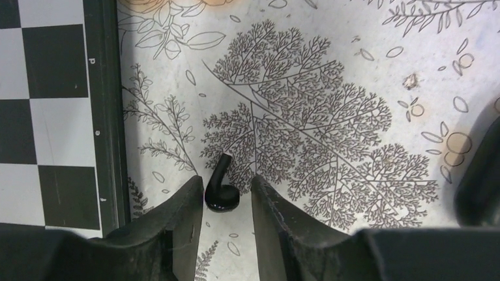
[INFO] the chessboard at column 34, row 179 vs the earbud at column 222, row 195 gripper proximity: earbud
